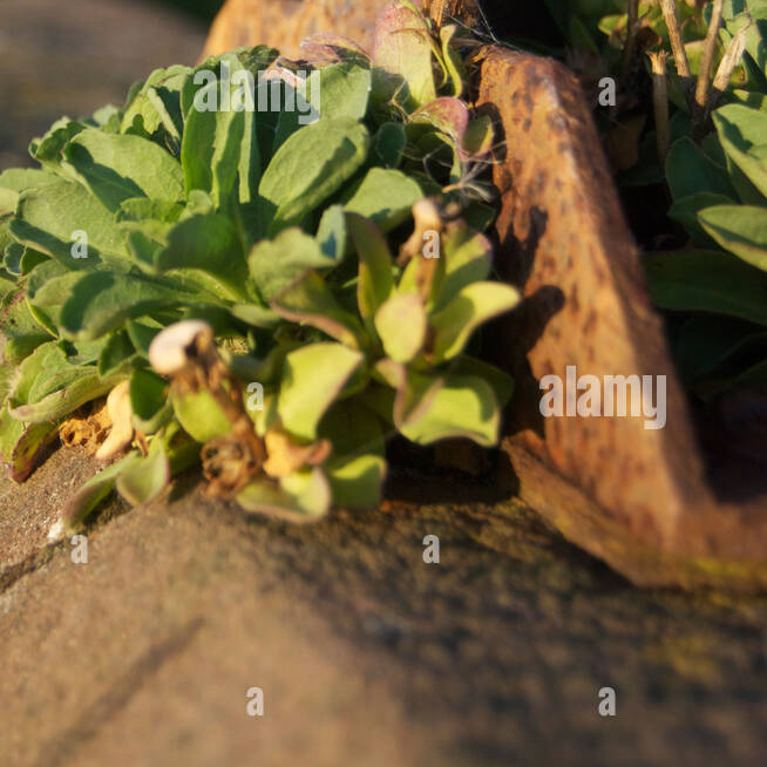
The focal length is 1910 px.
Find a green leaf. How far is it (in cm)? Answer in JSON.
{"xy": [130, 303], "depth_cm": 47.5}
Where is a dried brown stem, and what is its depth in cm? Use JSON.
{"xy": [715, 22], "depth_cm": 51.3}
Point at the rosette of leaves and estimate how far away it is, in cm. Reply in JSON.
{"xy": [245, 277], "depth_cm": 49.3}
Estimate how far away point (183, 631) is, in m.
0.442
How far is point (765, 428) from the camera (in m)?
0.480
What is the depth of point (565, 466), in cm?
47.2
